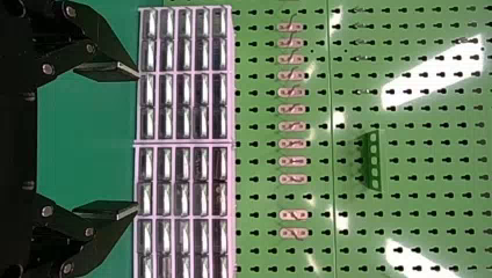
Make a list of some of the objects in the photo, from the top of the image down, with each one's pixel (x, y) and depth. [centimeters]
silver metal part: [166, 15]; 59.1 cm
silver metal part: [150, 19]; 58.6 cm
silver metal part: [167, 45]; 58.7 cm
silver metal part: [149, 48]; 58.0 cm
silver metal part: [166, 81]; 58.2 cm
silver metal part: [147, 83]; 57.7 cm
silver metal part: [166, 112]; 57.9 cm
silver metal part: [147, 114]; 57.7 cm
silver metal part: [146, 154]; 57.1 cm
silver metal part: [164, 154]; 57.3 cm
silver metal part: [182, 155]; 57.3 cm
silver metal part: [201, 155]; 56.8 cm
silver metal part: [219, 158]; 56.6 cm
silver metal part: [145, 189]; 56.2 cm
silver metal part: [164, 194]; 56.2 cm
silver metal part: [182, 202]; 55.7 cm
silver metal part: [145, 233]; 56.0 cm
silver metal part: [164, 238]; 55.8 cm
silver metal part: [182, 243]; 55.9 cm

